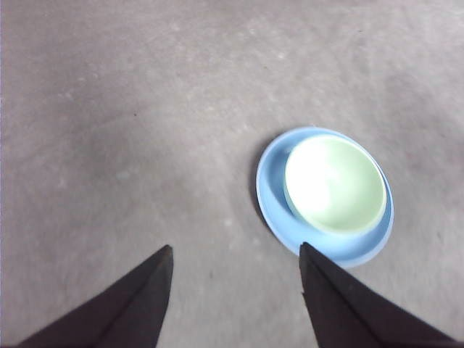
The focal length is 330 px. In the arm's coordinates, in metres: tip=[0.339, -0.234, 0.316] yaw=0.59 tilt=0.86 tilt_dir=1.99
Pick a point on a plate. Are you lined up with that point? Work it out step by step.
Plate: at (272, 206)
Spot straight below the gripper: (190, 316)
Error right in the picture ≈ 0.103 m
Error up in the picture ≈ 0.138 m
Picture right, in the arm's axes = (cos(yaw), sin(yaw)) = (cos(0.59), sin(0.59)) = (0.831, 0.556)
Picture up, in the arm's axes = (-sin(yaw), cos(yaw)) = (-0.556, 0.831)
Move = error right × picture right + error up × picture up = 0.103 × (0.831, 0.556) + 0.138 × (-0.556, 0.831) = (0.009, 0.172) m
Goal = tip + move = (0.339, -0.234) + (0.009, 0.172) = (0.348, -0.062) m
Length of the move = √(0.009² + 0.172²) = 0.172 m
Lined up (within 0.02 m)? 0.172 ≥ 0.02, so no
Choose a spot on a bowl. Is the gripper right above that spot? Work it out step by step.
Bowl: at (333, 185)
Spot straight below the gripper: (190, 316)
Error right in the picture ≈ 0.197 m
Error up in the picture ≈ 0.180 m
Picture right, in the arm's axes = (cos(yaw), sin(yaw)) = (cos(0.59), sin(0.59)) = (0.831, 0.556)
Picture up, in the arm's axes = (-sin(yaw), cos(yaw)) = (-0.556, 0.831)
Move = error right × picture right + error up × picture up = 0.197 × (0.831, 0.556) + 0.180 × (-0.556, 0.831) = (0.064, 0.259) m
Goal = tip + move = (0.339, -0.234) + (0.064, 0.259) = (0.403, 0.025) m
Length of the move = √(0.064² + 0.259²) = 0.267 m
Lined up (within 0.02 m)? 0.267 ≥ 0.02, so no
